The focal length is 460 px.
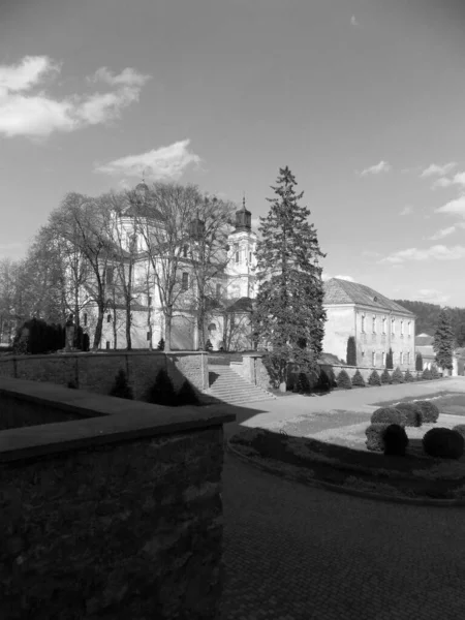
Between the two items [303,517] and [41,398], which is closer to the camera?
[41,398]

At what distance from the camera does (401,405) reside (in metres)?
17.4

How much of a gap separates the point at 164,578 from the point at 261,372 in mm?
23080

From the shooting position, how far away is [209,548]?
404 centimetres

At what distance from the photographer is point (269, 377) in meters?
27.1

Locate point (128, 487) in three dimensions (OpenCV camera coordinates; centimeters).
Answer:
(-81, 138, 355)

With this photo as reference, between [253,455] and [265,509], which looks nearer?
[265,509]

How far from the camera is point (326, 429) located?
52.2 ft

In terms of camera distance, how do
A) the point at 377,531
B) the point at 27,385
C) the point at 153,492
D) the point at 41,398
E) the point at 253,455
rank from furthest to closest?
the point at 253,455, the point at 377,531, the point at 27,385, the point at 41,398, the point at 153,492

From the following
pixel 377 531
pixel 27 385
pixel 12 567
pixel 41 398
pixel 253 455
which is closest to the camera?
pixel 12 567

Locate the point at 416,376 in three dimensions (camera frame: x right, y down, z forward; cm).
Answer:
(1759, 635, 4353)

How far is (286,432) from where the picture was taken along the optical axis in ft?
49.2

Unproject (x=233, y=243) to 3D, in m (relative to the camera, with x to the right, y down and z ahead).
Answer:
(0.04, -4.91, 33.66)

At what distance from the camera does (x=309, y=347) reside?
27047 mm

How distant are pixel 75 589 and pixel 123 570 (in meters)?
0.38

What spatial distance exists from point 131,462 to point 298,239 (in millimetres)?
23756

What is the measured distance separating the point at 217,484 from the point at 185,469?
391 millimetres

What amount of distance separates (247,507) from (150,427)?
17.4 feet

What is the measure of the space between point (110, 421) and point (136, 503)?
0.68m

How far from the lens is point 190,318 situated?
35906 mm

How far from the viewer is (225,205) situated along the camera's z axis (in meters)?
29.1

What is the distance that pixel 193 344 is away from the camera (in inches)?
1654

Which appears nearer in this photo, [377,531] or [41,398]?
[41,398]
